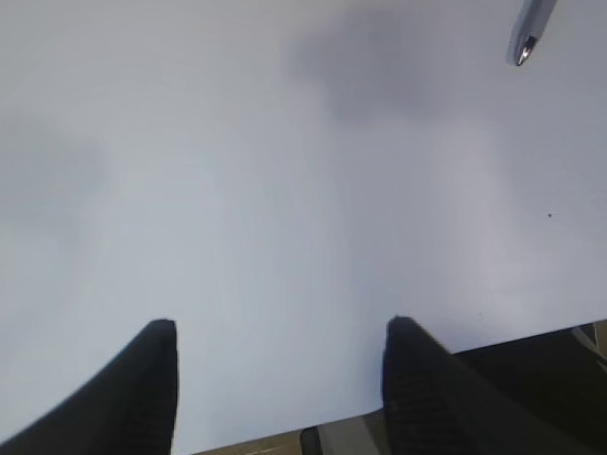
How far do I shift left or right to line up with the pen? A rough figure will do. 14 cm right
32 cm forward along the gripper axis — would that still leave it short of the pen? nope
